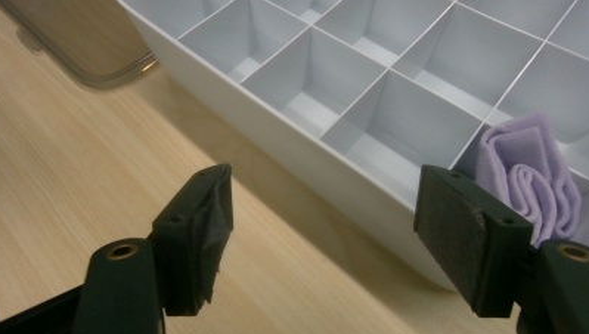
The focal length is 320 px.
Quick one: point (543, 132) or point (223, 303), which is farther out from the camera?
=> point (223, 303)
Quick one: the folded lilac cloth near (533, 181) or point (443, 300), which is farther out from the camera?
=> point (443, 300)
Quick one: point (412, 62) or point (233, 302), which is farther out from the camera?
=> point (412, 62)
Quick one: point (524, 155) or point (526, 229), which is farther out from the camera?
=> point (524, 155)
